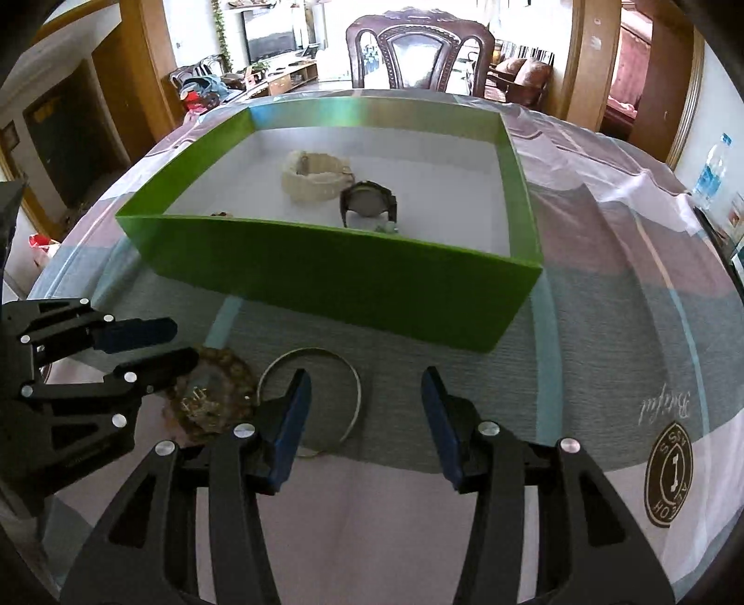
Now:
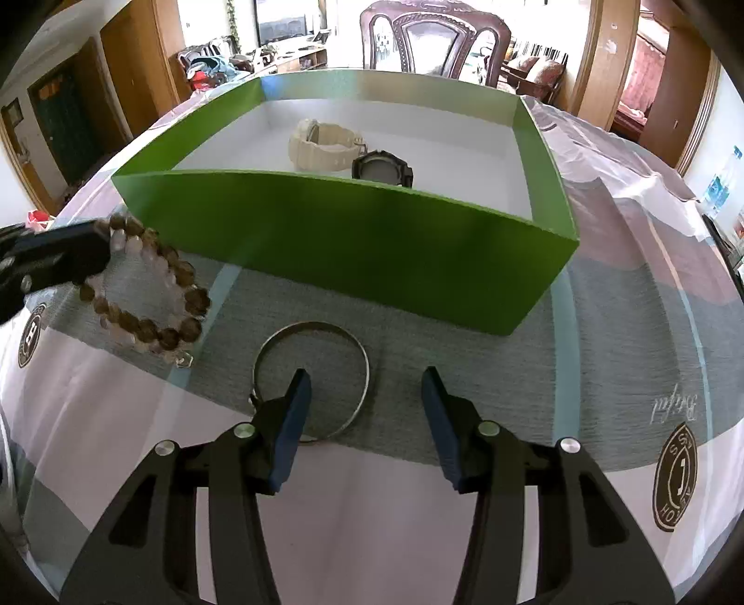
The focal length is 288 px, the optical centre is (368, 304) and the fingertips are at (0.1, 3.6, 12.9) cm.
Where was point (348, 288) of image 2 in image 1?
[340, 315]
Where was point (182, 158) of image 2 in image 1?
[180, 192]
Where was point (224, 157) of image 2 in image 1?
[220, 189]
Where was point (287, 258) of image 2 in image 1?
[284, 291]
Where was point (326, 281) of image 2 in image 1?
[320, 309]
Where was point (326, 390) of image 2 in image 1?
[323, 409]
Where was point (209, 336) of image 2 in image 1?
[217, 364]
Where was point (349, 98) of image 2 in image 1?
[336, 125]
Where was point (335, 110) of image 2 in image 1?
[323, 137]
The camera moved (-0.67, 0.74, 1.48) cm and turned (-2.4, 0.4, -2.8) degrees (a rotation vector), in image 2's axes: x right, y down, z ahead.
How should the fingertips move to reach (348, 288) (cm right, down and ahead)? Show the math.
Same point in image 1: (340, 315)
Lens distortion: small
Without the rotation = (340, 315) rotated by (2.4, -0.4, 2.8) degrees = (338, 302)
Parallax in y = 302 - 288 = 14 px
Pixels from centre = 302 - 304 = -2 px
Depth = (focal length · move down - pixels from centre · move ahead) / parallax = (288 · 0.74 - (-2) · 1.48) / 14 = (213.12 - (-2.96)) / 14 = 216.08 / 14 = 15.4 cm
Right of the camera = (x - centre x) · depth / focal length = (348 - 368) · 15.4 / 288 = -1.1 cm
Down from the camera = (y - centre y) · depth / focal length = (288 - 304) · 15.4 / 288 = -0.9 cm
Offset = (right, down, depth) - fingertips = (-1.1, -0.9, 15.4) - (0.1, 3.6, 12.9) = (-1.2, -4.5, 2.5) cm
Between the fingers? no
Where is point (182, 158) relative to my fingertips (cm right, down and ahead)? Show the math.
Same point in image 1: (180, 192)
Lens distortion: too large to triangulate
Estimated depth ≈ 19.1 cm
Right of the camera ≈ -16.4 cm
Down from the camera ≈ -12.9 cm
Offset = (right, down, depth) - fingertips = (-16.4, -12.9, 19.1) - (0.1, 3.6, 12.9) = (-16.5, -16.5, 6.2) cm
Between the fingers? no
